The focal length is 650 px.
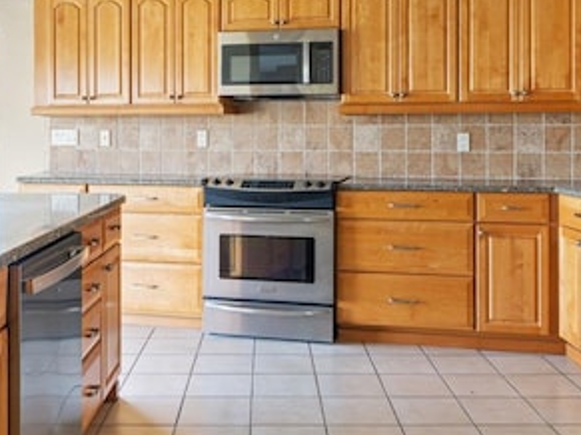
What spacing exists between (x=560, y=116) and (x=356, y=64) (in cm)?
129

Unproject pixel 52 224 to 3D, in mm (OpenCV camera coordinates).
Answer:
(-736, 18, 2006)

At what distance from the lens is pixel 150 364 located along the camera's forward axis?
3.39m

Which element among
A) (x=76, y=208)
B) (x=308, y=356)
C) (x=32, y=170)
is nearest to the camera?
(x=76, y=208)

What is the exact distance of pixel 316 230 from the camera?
3727 millimetres

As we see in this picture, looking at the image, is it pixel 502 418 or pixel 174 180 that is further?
pixel 174 180

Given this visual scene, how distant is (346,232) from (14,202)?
185 centimetres

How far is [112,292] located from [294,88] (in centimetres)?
178

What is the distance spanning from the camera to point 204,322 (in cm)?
394

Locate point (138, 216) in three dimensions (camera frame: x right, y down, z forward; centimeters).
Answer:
(-93, -1, 398)

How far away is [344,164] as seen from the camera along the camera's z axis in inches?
168

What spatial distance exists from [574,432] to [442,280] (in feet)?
3.81

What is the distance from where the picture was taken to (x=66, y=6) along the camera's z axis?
418cm

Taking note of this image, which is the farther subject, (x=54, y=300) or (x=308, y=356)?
(x=308, y=356)

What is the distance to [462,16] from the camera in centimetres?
376

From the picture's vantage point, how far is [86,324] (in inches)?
92.9

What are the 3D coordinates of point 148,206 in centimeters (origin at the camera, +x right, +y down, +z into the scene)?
(-87, -7, 397)

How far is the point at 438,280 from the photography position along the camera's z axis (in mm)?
3697

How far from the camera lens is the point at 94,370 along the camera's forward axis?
2.49 m

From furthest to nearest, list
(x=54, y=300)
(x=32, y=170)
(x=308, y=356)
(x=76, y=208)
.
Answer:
(x=32, y=170), (x=308, y=356), (x=76, y=208), (x=54, y=300)

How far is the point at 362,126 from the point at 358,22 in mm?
681

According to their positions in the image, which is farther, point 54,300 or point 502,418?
point 502,418

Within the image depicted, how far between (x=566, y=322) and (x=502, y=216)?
62 centimetres
